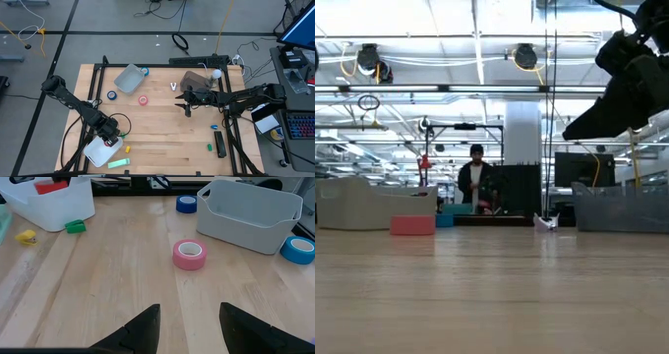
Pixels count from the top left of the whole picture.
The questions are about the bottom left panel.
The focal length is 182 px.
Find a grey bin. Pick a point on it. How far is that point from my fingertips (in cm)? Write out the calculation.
Where the fingertips would meet: pixel (190, 310), depth ≈ 10.9 cm
Grey bin: pixel (253, 212), depth ≈ 44.6 cm
Ahead = object depth - fingertip depth = 44.6 - 10.9 = 33.7 cm
Right of the fingertips ≈ 18.9 cm
Down from the fingertips ≈ -18.2 cm
Total distance = sqrt(ahead^2 + right^2 + down^2) = sqrt(33.7^2 + 18.9^2 + (-18.2)^2) = 42.7 cm
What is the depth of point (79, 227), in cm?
39.4
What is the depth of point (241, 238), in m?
0.366
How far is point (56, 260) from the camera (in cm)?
33.2
